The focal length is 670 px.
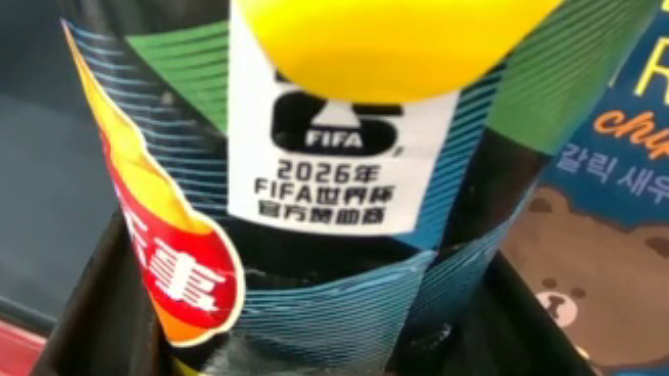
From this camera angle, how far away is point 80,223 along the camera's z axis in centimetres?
37.2

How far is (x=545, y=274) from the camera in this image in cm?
26.4

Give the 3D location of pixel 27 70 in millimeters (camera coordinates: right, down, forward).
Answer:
(-206, -80, 432)

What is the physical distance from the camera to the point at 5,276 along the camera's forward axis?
34.8cm

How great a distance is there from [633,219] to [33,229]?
0.300 meters

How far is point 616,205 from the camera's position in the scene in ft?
0.786

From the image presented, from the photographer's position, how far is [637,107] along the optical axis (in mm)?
223

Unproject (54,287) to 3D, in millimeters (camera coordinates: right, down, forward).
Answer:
(-152, 54, 348)

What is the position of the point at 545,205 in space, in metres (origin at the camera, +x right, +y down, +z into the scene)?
(0.073, 0.006, 0.247)

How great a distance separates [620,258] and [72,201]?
0.936ft

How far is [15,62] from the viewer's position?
0.434 m

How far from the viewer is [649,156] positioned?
0.750 feet

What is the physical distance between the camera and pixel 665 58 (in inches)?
8.56

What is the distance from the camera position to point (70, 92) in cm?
42.4
